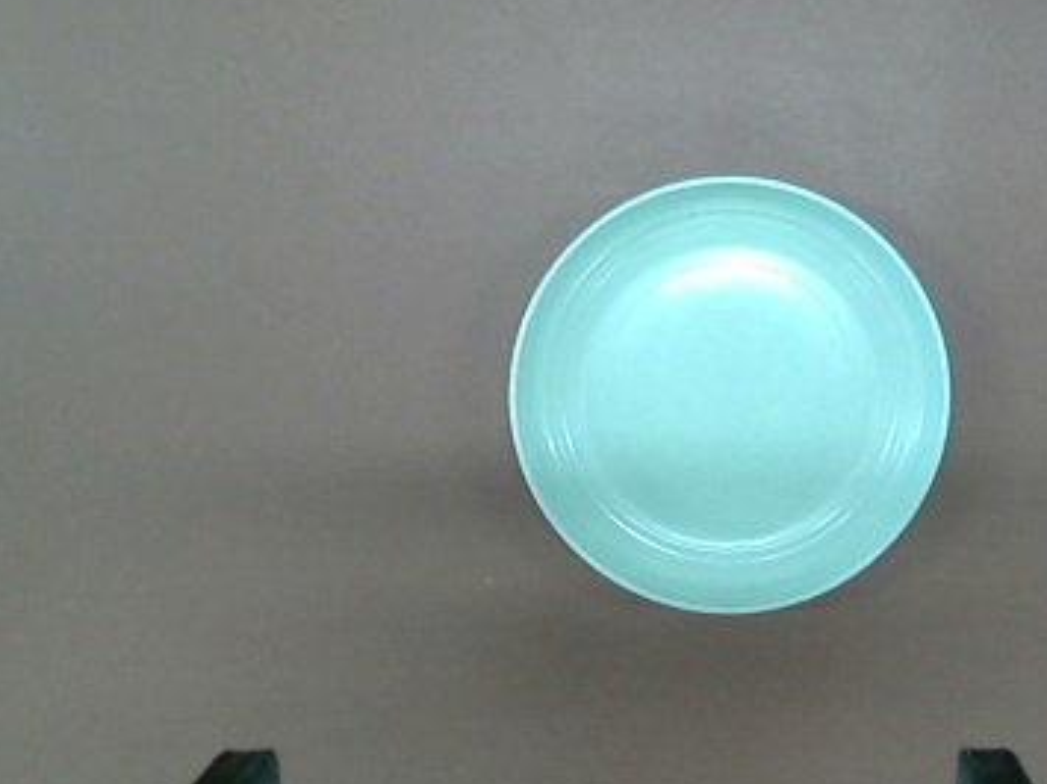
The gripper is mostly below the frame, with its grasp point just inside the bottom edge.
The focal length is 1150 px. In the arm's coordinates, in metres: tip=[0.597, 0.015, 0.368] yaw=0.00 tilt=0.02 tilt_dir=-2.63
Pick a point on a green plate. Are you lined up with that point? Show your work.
Green plate: pixel (732, 396)
Where the gripper would land: (689, 397)
Error right in the picture ~ 0.020 m
Error up in the picture ~ 0.000 m
Picture right, in the arm's axes = (cos(yaw), sin(yaw)) = (cos(0.00), sin(0.00)) = (1.000, 0.000)
Picture up, in the arm's axes = (-sin(yaw), cos(yaw)) = (0.000, 1.000)
Move = error right * picture right + error up * picture up = 0.020 * (1.000, 0.000) + 0.000 * (0.000, 1.000) = (0.020, 0.000) m
Target = tip + move = (0.597, 0.015) + (0.020, 0.000) = (0.617, 0.015) m
Length of the move = sqrt(0.020**2 + 0.000**2) = 0.02000 m
Lined up (within 0.02 m)? 0.02000 >= 0.02, so no
